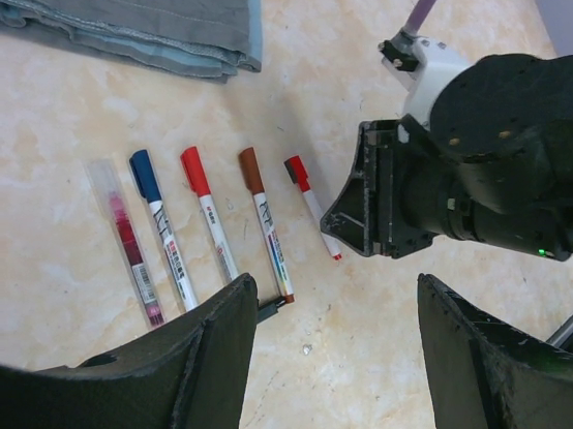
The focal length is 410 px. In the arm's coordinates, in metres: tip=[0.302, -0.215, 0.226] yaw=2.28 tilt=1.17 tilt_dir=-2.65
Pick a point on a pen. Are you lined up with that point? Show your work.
Pen: at (141, 165)
Going straight down, the gripper lands at: (224, 312)
Offset right in the picture ≈ -0.075 m
Offset up in the picture ≈ 0.109 m
Picture right, in the arm's axes = (cos(yaw), sin(yaw)) = (cos(2.28), sin(2.28)) = (-0.651, 0.759)
Picture up, in the arm's axes = (-sin(yaw), cos(yaw)) = (-0.759, -0.651)
Move = offset right × picture right + offset up × picture up = -0.075 × (-0.651, 0.759) + 0.109 × (-0.759, -0.651) = (-0.034, -0.128) m
Goal = tip + move = (0.302, -0.215) + (-0.034, -0.128) = (0.268, -0.343) m
Distance to move = √((-0.034)² + (-0.128)²) = 0.132 m
Lined up (within 0.02 m)? 0.132 ≥ 0.02, so no
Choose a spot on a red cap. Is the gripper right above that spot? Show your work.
Red cap: at (191, 162)
Going straight down, the gripper lands at: (224, 312)
Offset right in the picture ≈ -0.038 m
Offset up in the picture ≈ 0.118 m
Picture right, in the arm's axes = (cos(yaw), sin(yaw)) = (cos(2.28), sin(2.28)) = (-0.651, 0.759)
Picture up, in the arm's axes = (-sin(yaw), cos(yaw)) = (-0.759, -0.651)
Move = offset right × picture right + offset up × picture up = -0.038 × (-0.651, 0.759) + 0.118 × (-0.759, -0.651) = (-0.065, -0.106) m
Goal = tip + move = (0.302, -0.215) + (-0.065, -0.106) = (0.237, -0.321) m
Distance to move = √((-0.065)² + (-0.106)²) = 0.124 m
Lined up (within 0.02 m)? 0.124 ≥ 0.02, so no
